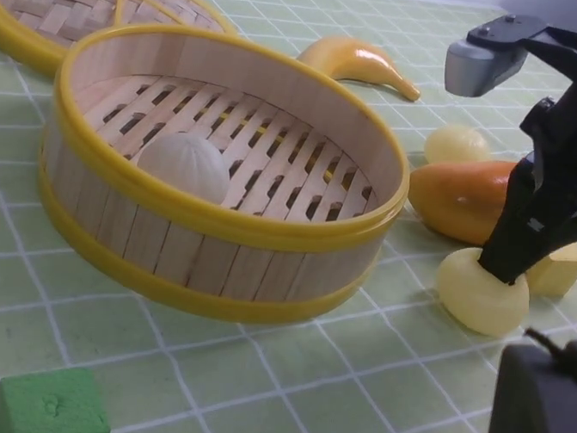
Given 20 cm, is the point at (383, 408) nearer the camera than that?
Answer:
no
Given 30 cm, is the point at (15, 80) nearer the camera than that?
Answer:
no
Given 30 cm, is the point at (4, 120) nearer the camera than that?
Answer:
no
